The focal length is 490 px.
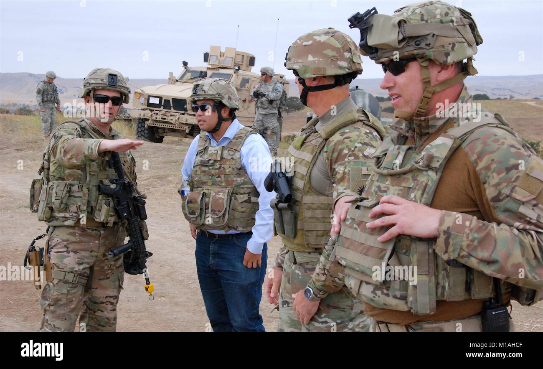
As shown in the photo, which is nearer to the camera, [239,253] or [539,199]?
[539,199]

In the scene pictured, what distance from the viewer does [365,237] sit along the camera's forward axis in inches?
71.3

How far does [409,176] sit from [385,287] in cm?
41

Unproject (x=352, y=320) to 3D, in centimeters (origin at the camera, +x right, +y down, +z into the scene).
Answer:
(42, 71, 256)

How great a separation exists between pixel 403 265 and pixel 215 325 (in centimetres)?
239

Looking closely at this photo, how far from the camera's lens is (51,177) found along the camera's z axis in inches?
143

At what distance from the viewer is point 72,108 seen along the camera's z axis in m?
4.00

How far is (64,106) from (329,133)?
263cm

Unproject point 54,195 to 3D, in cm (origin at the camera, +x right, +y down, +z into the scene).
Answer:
(-155, 8, 349)

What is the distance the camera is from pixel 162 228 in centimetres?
780

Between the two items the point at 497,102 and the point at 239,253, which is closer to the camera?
the point at 239,253

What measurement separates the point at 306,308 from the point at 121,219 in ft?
5.99

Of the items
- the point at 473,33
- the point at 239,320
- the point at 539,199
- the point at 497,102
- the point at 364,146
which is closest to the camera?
the point at 539,199

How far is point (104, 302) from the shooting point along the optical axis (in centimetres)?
369

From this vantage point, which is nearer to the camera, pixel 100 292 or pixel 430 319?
pixel 430 319

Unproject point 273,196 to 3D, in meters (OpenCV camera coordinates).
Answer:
(0.02, 0.09, 3.64)

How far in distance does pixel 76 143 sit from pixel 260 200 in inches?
52.2

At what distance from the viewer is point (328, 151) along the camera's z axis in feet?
8.13

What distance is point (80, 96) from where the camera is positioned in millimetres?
3795

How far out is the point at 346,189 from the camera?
227 cm

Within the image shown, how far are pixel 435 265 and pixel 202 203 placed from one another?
87.1 inches

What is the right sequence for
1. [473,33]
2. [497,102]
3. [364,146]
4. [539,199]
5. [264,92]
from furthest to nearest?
[497,102] → [264,92] → [364,146] → [473,33] → [539,199]

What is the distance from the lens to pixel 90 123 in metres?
3.71
